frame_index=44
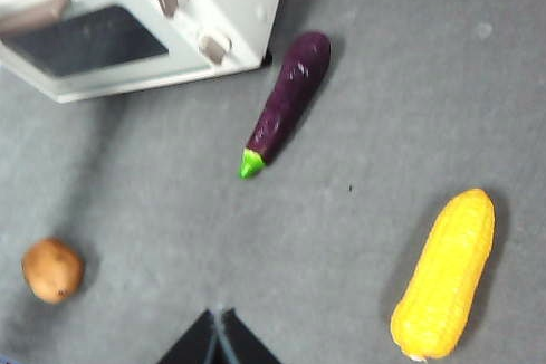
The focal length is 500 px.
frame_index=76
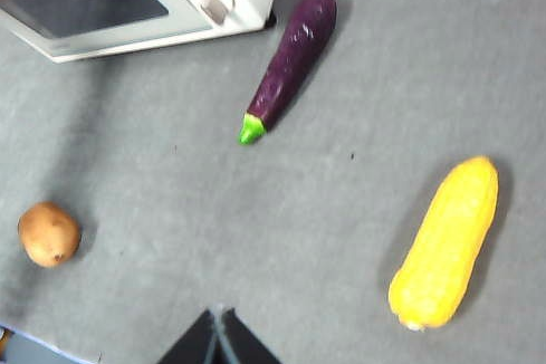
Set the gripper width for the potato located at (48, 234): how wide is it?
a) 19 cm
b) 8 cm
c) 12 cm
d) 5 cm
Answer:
b
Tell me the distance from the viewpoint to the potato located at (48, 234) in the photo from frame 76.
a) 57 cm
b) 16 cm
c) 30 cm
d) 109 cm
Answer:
a
